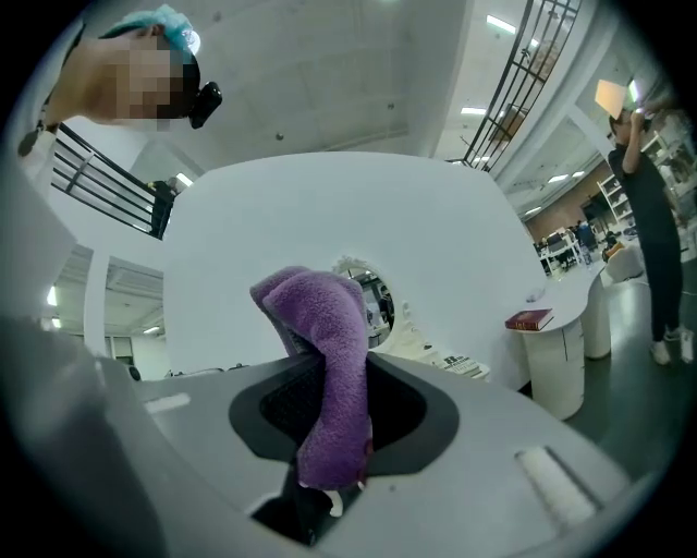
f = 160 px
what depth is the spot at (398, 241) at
The camera is separated from the spot at (398, 241) by 117.5 centimeters.
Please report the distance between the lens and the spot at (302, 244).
The camera sees the spot at (302, 244) at a depth of 124.8 centimeters.
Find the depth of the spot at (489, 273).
The spot at (489, 273) appears at a camera distance of 104.9 centimeters.
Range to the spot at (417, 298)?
The spot at (417, 298) sits 106.4 centimeters from the camera.
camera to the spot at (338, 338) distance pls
The range from the camera to the spot at (338, 338) is 9.6 centimeters.
